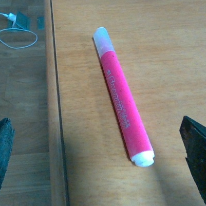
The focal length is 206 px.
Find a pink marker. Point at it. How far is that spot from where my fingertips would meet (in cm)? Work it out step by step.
Where the fingertips would meet: at (95, 122), depth ≈ 10.2 cm
Pink marker: at (123, 100), depth ≈ 15.7 cm
Forward = object depth − fingertip depth = 15.7 − 10.2 = 5.5 cm
Right of the fingertips ≈ 2.7 cm
Down from the fingertips ≈ -0.7 cm
Distance = √(forward² + right² + down²) = √(5.5² + 2.7² + (-0.7)²) = 6.2 cm
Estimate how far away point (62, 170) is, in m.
0.138
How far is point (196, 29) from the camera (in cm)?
23.7
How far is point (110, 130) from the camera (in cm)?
15.6
